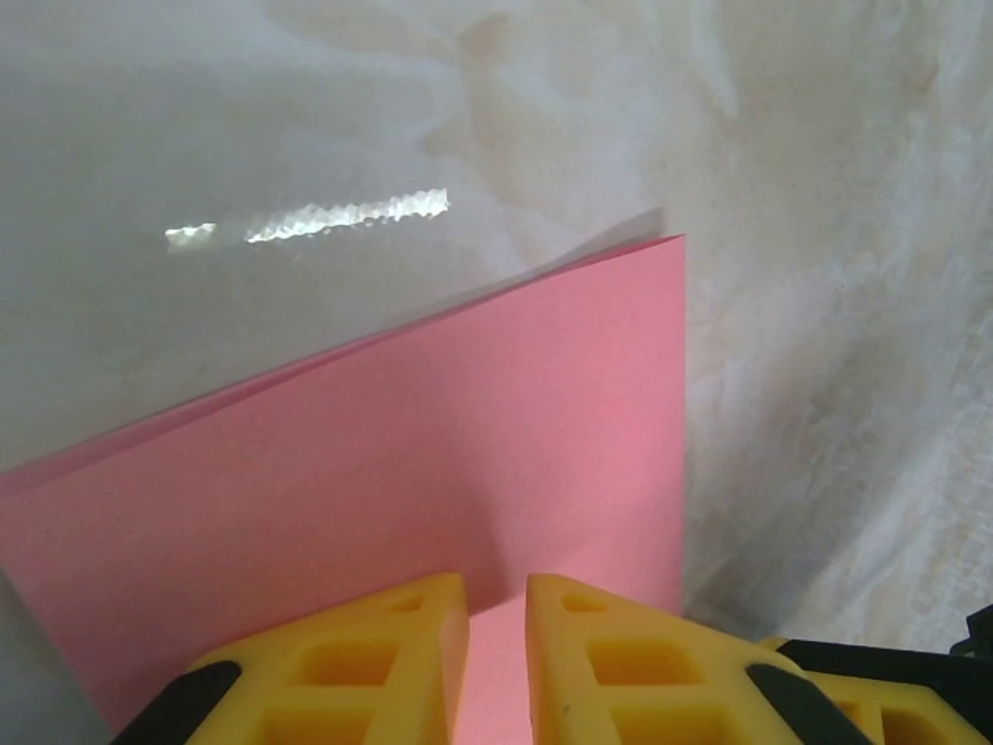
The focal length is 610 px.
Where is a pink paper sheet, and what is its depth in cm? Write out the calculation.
Location: (494, 441)
Endpoints: (75, 672), (682, 457)
Apparent size = sqrt((682 - 75)**2 + (672 - 457)**2) = 644 px
Real size ~ 10.0 cm
Distance from the camera = focal length * real size / apparent size = 610 * 10.0 / 644 = 9.5 cm
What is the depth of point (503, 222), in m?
0.081
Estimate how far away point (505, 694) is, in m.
0.107
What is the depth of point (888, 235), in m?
0.154
